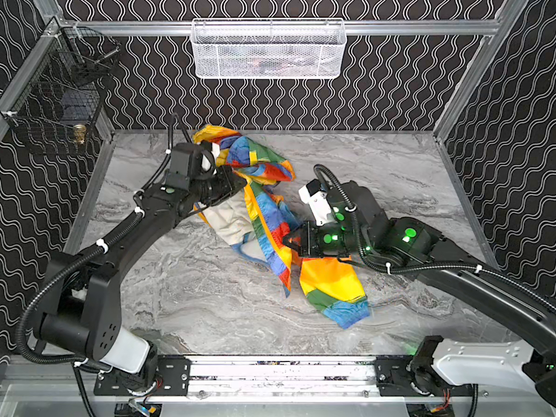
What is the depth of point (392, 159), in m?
1.152
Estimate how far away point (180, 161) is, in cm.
67.2
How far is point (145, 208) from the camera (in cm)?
58.8
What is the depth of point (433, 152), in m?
1.172
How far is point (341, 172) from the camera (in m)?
1.119
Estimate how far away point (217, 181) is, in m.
0.781
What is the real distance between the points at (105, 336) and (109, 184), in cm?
69.6
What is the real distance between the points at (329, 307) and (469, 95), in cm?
80.1
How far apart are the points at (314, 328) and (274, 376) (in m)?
0.138
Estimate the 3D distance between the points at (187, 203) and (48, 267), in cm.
25.3
